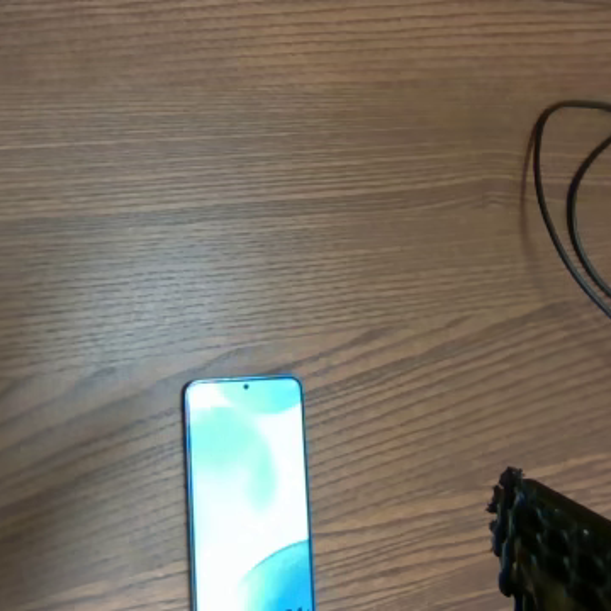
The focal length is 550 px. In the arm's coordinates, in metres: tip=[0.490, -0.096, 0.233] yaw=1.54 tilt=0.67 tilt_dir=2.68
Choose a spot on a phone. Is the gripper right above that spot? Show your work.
Phone: pixel (250, 542)
Where the gripper would land: (108, 420)
Error right in the image ≈ 0.085 m
Error up in the image ≈ -0.071 m
Image right, in the arm's axes = (cos(yaw), sin(yaw)) = (cos(1.54), sin(1.54)) = (0.031, 1.000)
Image up, in the arm's axes = (-sin(yaw), cos(yaw)) = (-1.000, 0.031)
Move = error right × image right + error up × image up = 0.085 × (0.031, 1.000) + (-0.071) × (-1.000, 0.031) = (0.074, 0.083) m
Goal = tip + move = (0.490, -0.096) + (0.074, 0.083) = (0.564, -0.013) m
Length of the move = √(0.074² + 0.083²) = 0.111 m
Lined up (within 0.02 m)? 0.111 ≥ 0.02, so no
